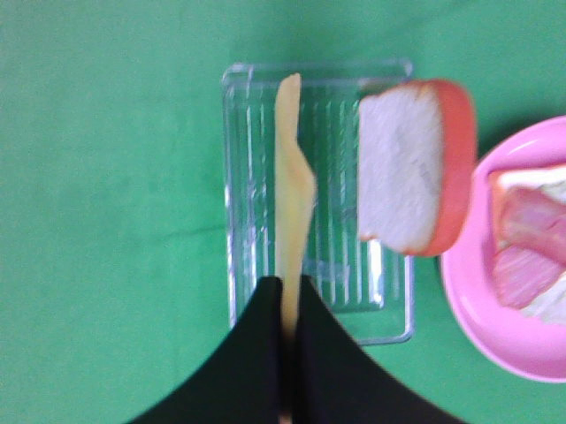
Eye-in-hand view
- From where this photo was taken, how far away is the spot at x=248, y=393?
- ~67mm.
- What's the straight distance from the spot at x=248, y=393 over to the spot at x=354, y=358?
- ~21mm.
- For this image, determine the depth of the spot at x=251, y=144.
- ~350mm.
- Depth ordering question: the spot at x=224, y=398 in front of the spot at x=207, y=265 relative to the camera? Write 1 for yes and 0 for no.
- 1
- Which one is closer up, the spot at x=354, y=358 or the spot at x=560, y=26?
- The spot at x=354, y=358.
